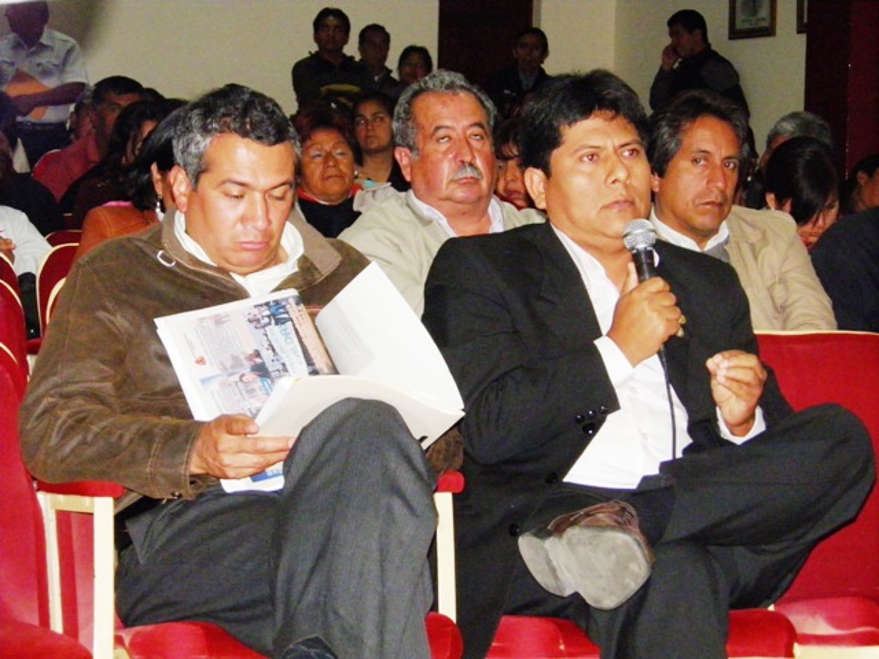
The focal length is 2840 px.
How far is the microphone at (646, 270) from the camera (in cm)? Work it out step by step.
Edges: (636, 219), (676, 336)
Real size across the view ≈ 18.5 cm
Apparent size = sqrt((676 - 636)^2 + (336 - 219)^2) = 124 px
Distance = focal length * real size / apparent size = 2840 * 18.5 / 124 = 423.7 cm
